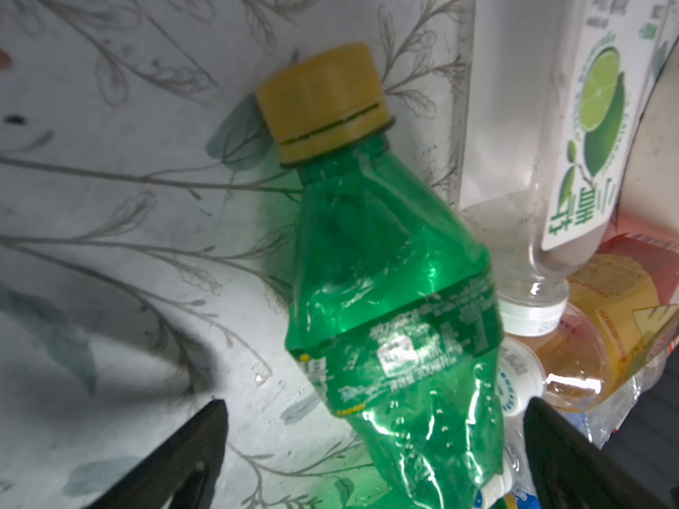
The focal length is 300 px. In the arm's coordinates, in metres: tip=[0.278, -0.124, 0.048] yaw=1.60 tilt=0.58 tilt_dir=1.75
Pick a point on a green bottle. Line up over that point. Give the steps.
Green bottle: at (393, 342)
Where the gripper would land: (365, 409)
Offset right in the picture ≈ 0.008 m
Offset up in the picture ≈ 0.024 m
Picture right, in the arm's axes = (cos(yaw), sin(yaw)) = (cos(1.60), sin(1.60)) = (-0.029, 1.000)
Picture up, in the arm's axes = (-sin(yaw), cos(yaw)) = (-1.000, -0.029)
Move = offset right · picture right + offset up · picture up = 0.008 · (-0.029, 1.000) + 0.024 · (-1.000, -0.029) = (-0.024, 0.007) m
Goal = tip + move = (0.278, -0.124) + (-0.024, 0.007) = (0.254, -0.117) m
Distance to move = √((-0.024)² + 0.007²) = 0.025 m
Lined up to begin with (within 0.02 m)? 0.025 ≥ 0.02, so no
